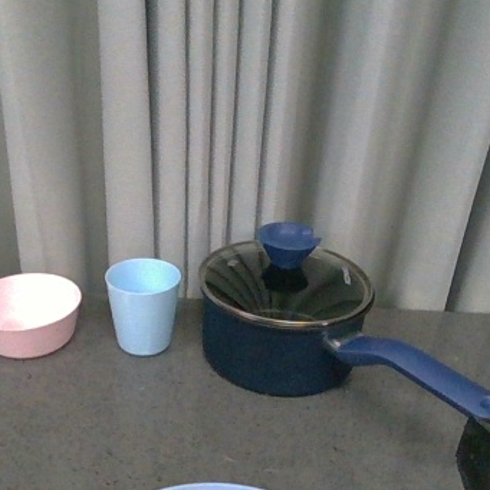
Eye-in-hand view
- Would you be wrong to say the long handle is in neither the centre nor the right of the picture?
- yes
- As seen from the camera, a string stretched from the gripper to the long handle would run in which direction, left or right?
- right
